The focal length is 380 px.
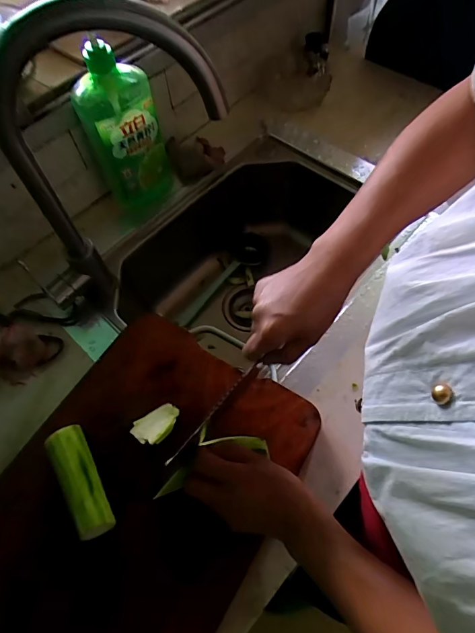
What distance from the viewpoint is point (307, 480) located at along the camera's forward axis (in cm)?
44.0

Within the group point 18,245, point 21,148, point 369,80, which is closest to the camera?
point 21,148

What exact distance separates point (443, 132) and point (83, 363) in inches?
19.25

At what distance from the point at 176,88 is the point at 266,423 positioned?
1.848ft

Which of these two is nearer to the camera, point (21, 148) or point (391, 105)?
point (21, 148)

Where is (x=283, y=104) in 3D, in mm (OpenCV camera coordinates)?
(87, -401, 727)

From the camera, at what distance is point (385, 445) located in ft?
0.804

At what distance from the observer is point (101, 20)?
0.310 m

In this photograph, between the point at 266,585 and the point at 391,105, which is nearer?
the point at 266,585

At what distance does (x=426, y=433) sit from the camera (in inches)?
8.67

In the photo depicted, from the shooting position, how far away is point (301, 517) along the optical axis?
35.1 centimetres

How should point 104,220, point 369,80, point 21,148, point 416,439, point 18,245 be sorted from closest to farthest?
point 416,439
point 21,148
point 18,245
point 104,220
point 369,80

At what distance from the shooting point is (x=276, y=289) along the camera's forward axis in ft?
1.132

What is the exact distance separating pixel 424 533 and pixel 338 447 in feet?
0.843

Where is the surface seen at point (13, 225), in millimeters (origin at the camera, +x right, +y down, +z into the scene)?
(-343, -140, 591)

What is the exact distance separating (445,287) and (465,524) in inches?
4.93

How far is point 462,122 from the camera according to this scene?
31.2 cm

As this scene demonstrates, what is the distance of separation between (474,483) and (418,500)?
0.040 meters

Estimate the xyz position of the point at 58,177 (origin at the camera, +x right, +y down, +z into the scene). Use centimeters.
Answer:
(-27.5, -21.4, 59.2)

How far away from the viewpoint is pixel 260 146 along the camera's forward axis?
712mm

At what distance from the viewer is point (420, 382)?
0.233 meters

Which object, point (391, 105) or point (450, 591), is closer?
point (450, 591)

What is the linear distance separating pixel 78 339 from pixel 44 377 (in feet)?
0.220
